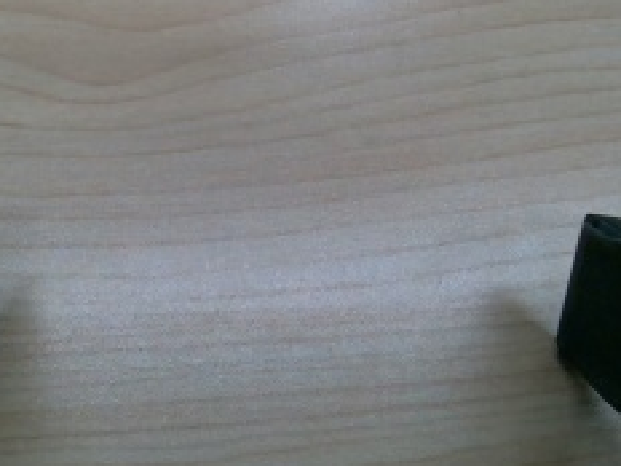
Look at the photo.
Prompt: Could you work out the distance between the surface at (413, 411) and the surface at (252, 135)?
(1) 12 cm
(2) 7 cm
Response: 2

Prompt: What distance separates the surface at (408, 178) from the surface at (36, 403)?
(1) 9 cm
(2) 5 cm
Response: 1

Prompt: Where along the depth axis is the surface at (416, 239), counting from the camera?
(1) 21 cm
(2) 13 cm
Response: 2

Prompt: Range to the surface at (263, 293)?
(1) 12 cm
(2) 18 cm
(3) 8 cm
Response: 1

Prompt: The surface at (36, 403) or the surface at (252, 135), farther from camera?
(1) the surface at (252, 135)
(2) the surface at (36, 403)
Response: 1

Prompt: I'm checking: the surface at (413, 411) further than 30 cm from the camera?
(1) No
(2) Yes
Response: 1

